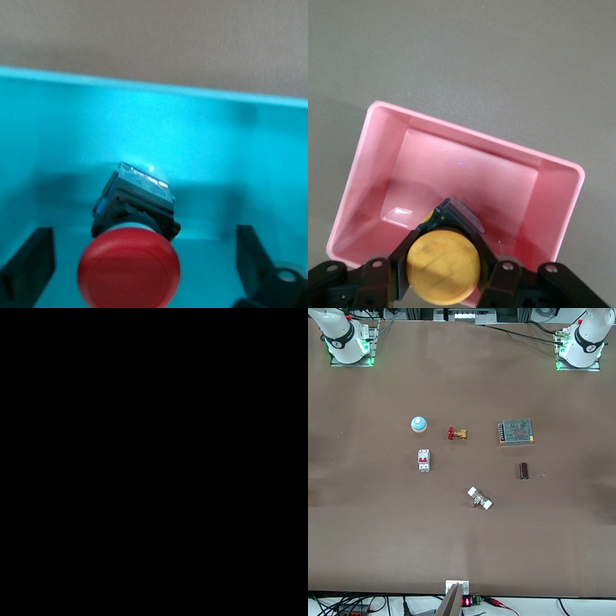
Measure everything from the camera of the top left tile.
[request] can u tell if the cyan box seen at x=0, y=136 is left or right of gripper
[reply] Left, as far as I can tell.
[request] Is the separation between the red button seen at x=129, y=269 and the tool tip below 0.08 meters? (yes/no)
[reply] Yes.
